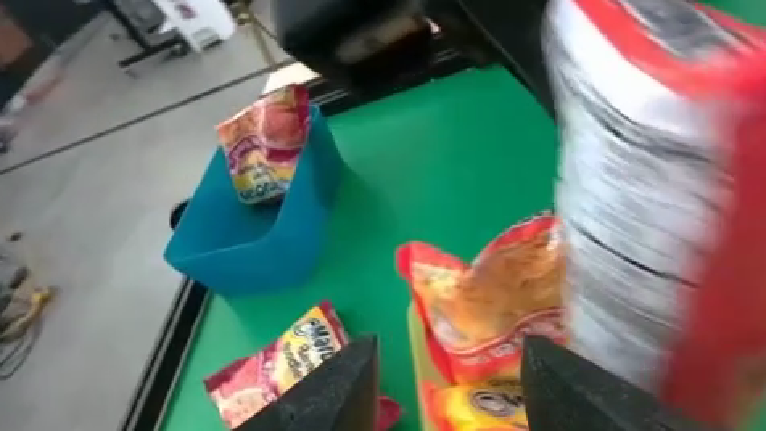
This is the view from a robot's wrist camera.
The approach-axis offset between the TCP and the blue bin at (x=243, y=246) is 30.0 cm.
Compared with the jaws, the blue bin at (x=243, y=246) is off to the left.
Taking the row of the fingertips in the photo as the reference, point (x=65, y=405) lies below it.
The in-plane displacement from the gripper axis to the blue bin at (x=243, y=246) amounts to 13.9 cm left and 7.3 cm down.
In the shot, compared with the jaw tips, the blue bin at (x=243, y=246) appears higher.
